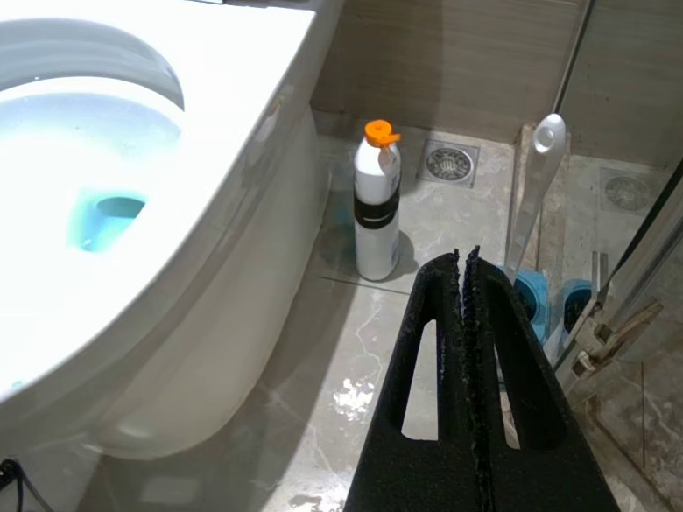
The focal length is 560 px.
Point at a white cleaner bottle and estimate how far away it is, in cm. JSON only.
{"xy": [376, 157], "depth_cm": 67.1}
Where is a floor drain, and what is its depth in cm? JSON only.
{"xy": [449, 157], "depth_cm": 101.8}
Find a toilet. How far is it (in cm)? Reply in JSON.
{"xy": [83, 190], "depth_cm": 62.1}
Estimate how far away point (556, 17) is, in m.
0.826
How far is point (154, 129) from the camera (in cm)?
57.4
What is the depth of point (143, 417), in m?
0.605
